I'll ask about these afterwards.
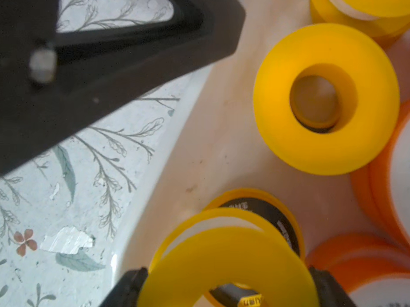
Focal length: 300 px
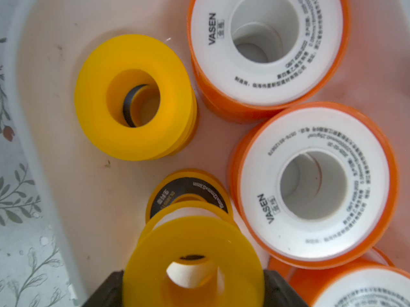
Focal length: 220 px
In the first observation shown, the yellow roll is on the right.
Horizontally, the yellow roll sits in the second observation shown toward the left.
